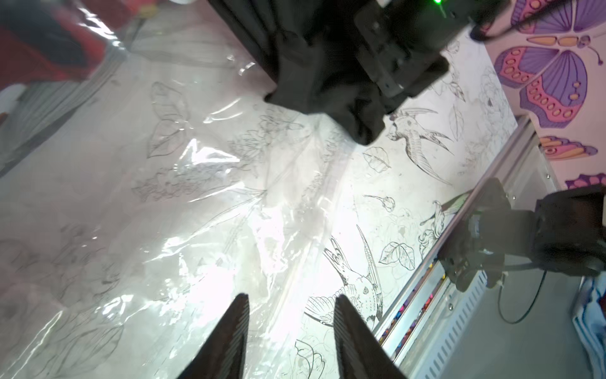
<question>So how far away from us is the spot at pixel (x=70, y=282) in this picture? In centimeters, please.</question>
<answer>16.2</answer>
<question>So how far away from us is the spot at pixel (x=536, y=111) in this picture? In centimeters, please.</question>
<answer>44.8</answer>
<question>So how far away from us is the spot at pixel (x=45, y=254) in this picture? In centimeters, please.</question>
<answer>15.8</answer>
